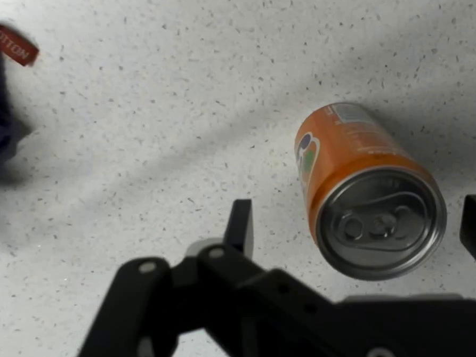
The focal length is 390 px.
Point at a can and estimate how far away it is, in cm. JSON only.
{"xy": [374, 201], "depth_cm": 15.7}
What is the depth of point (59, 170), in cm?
25.0
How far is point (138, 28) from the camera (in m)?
0.220
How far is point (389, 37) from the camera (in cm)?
22.8
